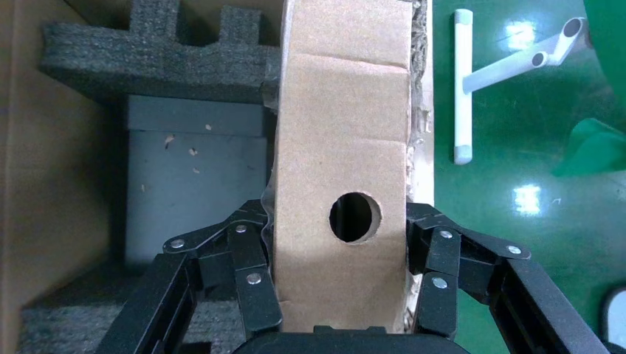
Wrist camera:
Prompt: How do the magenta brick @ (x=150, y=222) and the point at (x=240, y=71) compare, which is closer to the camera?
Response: Magenta brick not visible

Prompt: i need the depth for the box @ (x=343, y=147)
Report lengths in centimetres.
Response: 12.3

